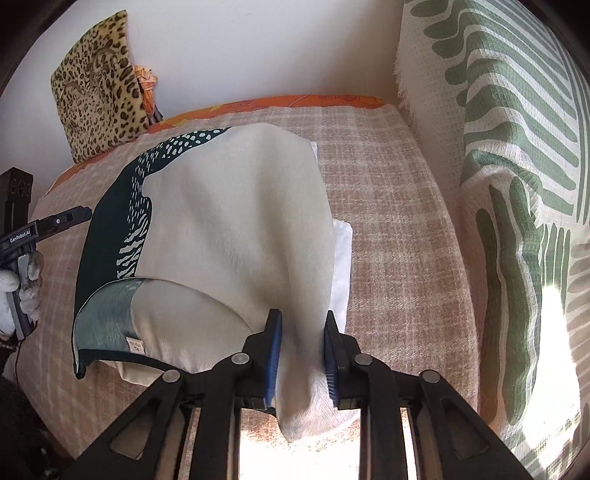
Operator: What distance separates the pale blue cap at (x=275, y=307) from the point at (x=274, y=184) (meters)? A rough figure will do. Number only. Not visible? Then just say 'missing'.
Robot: missing
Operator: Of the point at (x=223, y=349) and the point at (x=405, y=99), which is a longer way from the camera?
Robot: point at (x=405, y=99)
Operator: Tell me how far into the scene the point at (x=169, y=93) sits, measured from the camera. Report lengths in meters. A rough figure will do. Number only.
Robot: 0.37
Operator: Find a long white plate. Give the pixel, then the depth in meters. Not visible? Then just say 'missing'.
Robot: missing
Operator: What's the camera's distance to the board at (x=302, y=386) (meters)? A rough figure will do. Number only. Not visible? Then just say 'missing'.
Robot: missing
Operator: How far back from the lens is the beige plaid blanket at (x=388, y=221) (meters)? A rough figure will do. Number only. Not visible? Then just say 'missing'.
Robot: 0.19
